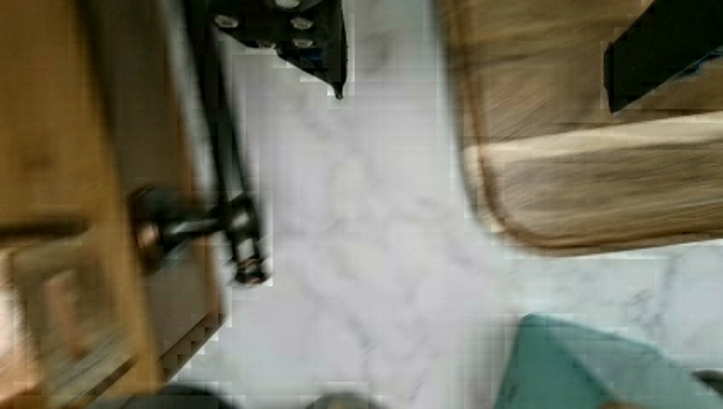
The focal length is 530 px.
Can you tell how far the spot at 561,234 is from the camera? 38.1 cm
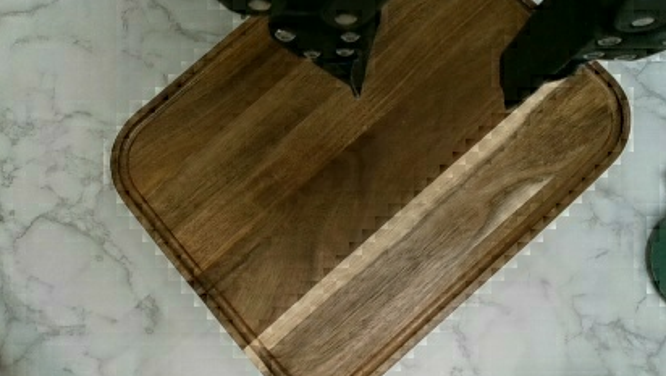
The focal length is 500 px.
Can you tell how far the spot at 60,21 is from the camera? 48.3 cm
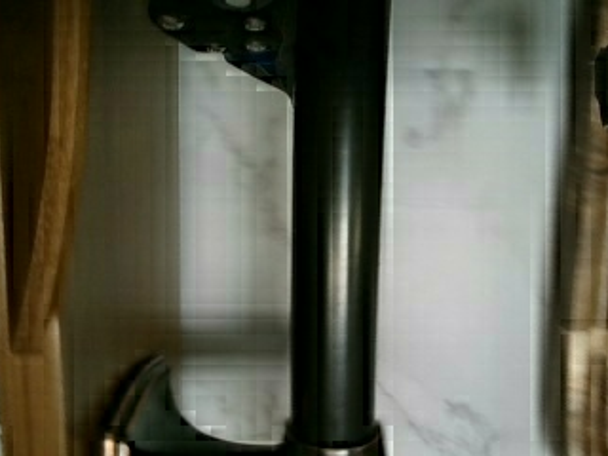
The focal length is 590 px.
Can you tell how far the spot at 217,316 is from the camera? 22.1 cm
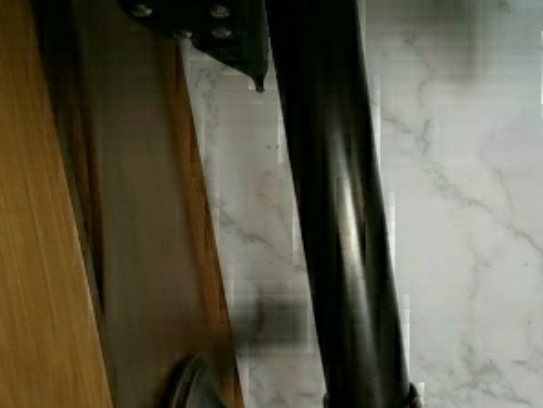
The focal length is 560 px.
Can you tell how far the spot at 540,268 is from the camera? 21.7 cm
